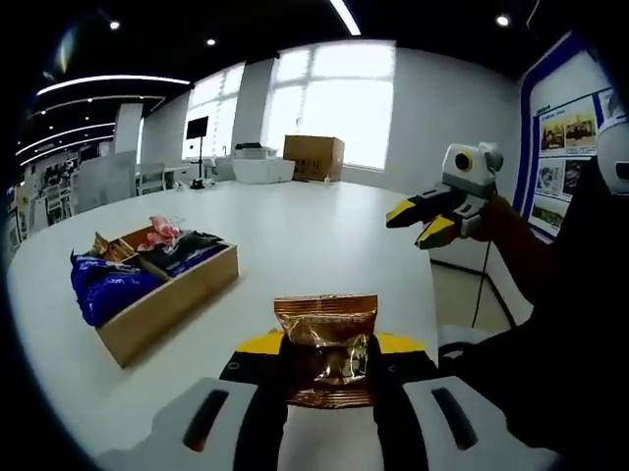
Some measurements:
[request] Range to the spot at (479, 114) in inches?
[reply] I'd say 57.9 inches.
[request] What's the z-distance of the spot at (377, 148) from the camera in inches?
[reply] 83.0 inches or so.
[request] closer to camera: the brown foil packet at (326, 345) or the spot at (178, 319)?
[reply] The brown foil packet at (326, 345) sits closer.
